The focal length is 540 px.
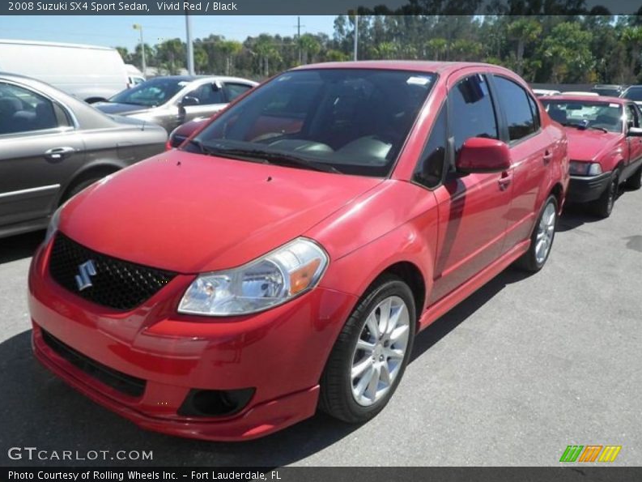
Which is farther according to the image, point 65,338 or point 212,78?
point 212,78

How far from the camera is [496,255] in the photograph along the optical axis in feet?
12.6

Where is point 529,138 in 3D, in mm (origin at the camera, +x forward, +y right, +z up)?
(4257, 1631, 803)

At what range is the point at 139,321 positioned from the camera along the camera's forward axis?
6.79 ft

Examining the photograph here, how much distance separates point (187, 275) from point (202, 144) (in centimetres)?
150

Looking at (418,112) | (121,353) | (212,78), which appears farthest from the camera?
(212,78)

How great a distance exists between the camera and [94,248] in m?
2.30

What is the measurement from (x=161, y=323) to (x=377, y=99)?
1908mm

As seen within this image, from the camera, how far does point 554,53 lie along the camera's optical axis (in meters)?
53.5

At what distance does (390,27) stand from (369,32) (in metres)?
3.10

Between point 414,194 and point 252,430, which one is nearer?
point 252,430

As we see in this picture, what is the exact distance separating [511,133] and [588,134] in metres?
4.14

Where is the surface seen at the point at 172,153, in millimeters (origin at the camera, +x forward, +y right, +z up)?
(3375, -923, 542)

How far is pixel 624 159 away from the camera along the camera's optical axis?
24.3 feet

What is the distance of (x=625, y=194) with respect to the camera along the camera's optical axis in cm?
884

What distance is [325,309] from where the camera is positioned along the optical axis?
219 cm

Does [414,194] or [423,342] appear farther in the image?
[423,342]

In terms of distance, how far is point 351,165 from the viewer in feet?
9.31

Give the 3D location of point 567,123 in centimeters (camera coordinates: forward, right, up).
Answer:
(777, 351, 167)

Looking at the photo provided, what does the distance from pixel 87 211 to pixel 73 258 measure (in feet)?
0.97

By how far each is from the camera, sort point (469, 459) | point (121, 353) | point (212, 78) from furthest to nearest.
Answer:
point (212, 78)
point (469, 459)
point (121, 353)

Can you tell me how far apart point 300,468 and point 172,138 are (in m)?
2.55

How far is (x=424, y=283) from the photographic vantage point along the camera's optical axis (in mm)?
2851
